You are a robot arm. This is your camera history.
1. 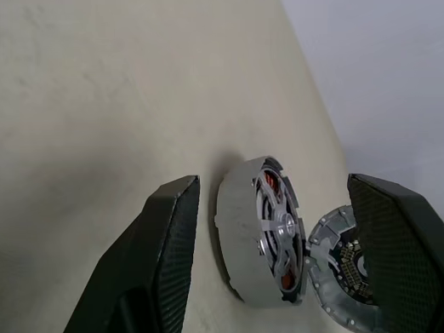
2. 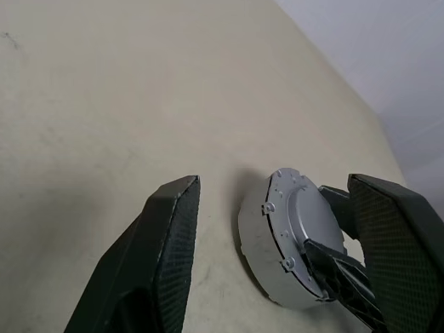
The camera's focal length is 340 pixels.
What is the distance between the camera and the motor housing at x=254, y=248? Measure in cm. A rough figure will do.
20 cm

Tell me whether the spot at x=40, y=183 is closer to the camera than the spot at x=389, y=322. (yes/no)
no

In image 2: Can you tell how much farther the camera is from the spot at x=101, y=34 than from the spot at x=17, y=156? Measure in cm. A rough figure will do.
7 cm

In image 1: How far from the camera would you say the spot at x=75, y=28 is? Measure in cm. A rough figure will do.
14 cm

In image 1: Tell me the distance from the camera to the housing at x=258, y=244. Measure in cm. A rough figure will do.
18 cm

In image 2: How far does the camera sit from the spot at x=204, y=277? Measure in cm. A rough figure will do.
17 cm

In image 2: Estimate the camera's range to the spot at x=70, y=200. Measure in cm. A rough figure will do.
14 cm

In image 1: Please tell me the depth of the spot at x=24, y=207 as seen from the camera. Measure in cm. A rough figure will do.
10 cm

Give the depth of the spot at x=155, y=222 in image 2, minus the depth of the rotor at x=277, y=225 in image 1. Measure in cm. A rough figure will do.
-13 cm

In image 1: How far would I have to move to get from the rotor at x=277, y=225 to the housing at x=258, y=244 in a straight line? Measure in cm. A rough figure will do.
3 cm

